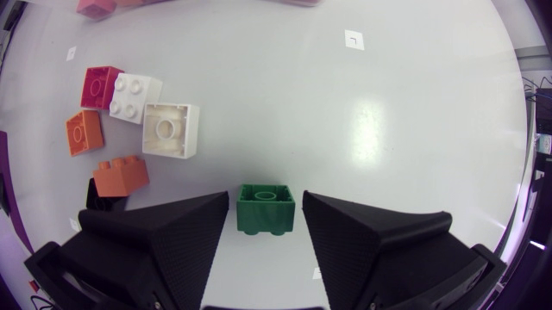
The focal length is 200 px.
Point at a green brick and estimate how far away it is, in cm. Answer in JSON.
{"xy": [265, 209], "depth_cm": 11.1}
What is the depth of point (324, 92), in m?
0.127
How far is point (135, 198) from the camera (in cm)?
13.0
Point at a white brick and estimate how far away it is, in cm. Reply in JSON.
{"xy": [169, 129], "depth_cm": 10.8}
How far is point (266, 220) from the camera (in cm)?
11.3
